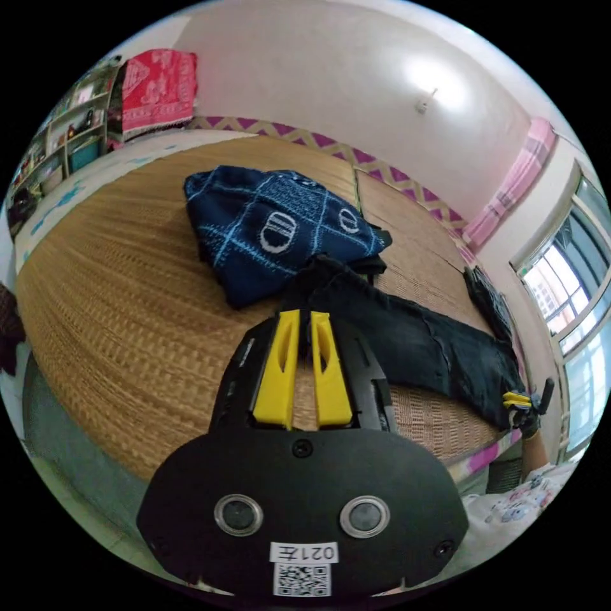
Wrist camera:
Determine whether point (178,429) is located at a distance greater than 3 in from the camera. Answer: yes
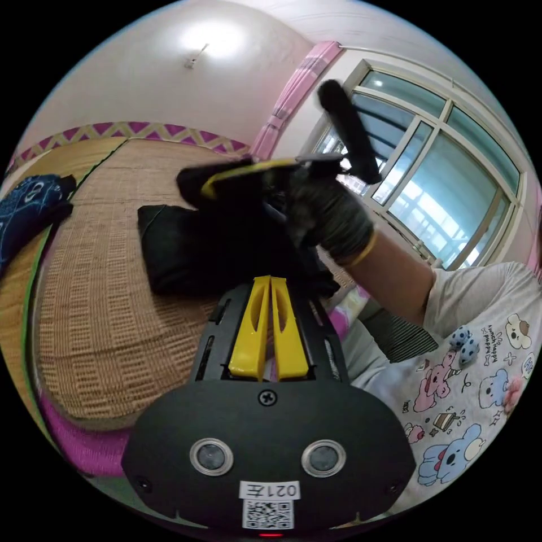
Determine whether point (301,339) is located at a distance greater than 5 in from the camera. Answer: no
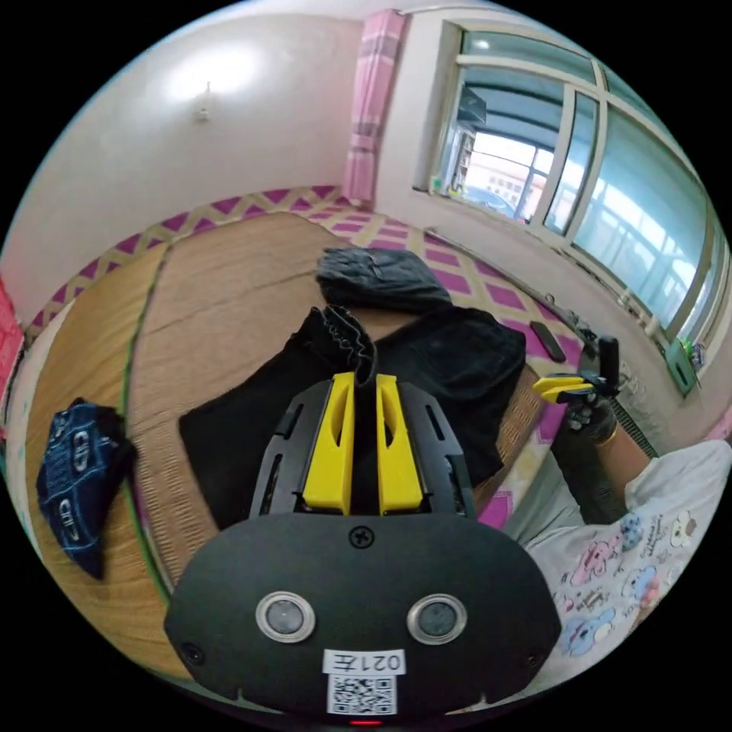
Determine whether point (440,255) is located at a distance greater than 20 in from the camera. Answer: yes
